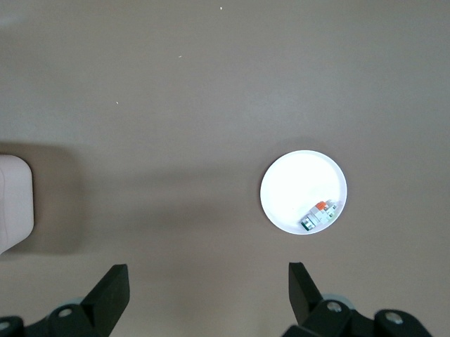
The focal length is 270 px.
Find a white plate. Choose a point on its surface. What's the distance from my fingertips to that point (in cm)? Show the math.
Where the fingertips would meet: at (208, 268), depth ≈ 16.4 cm
White plate: at (304, 178), depth ≈ 59.1 cm
Ahead = object depth - fingertip depth = 59.1 - 16.4 = 42.7 cm
Right of the fingertips ≈ 17.9 cm
Down from the fingertips ≈ -4.0 cm
Straight-line distance = sqrt(ahead^2 + right^2 + down^2) = sqrt(42.7^2 + 17.9^2 + (-4.0)^2) = 46.5 cm
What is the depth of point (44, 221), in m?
0.622
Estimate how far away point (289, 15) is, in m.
0.553
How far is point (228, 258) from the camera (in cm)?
62.2
